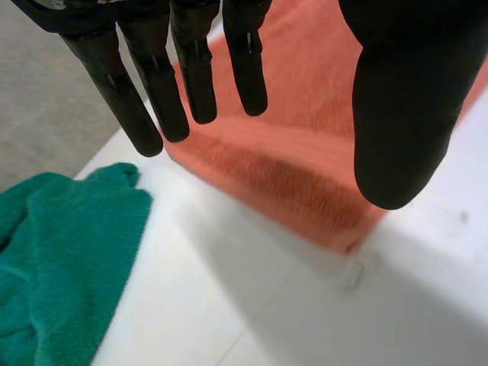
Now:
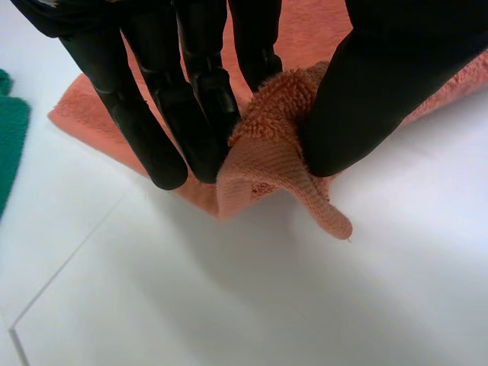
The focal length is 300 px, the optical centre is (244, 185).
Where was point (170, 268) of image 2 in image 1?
out of view
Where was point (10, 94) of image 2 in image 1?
[136, 187]
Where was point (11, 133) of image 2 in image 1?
[130, 226]
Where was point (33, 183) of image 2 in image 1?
[145, 286]
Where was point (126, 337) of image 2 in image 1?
out of view
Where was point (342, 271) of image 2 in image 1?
out of view
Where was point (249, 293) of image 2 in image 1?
out of view
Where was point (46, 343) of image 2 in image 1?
out of view
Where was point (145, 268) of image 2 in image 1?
out of view
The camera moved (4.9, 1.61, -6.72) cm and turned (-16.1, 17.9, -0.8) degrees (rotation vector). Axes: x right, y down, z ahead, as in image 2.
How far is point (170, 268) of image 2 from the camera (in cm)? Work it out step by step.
In image 1: out of view, so can't triangulate
Depth: about 21.5 cm
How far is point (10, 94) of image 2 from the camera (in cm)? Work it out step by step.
In image 1: (136, 187)
Lens distortion: small
Without the rotation = (136, 187) rotated by (16.1, -17.9, 0.8) degrees = (4, 89)
Shift in x = 4 - 10 = -6 px, too small to triangulate
Depth: about 35.2 cm
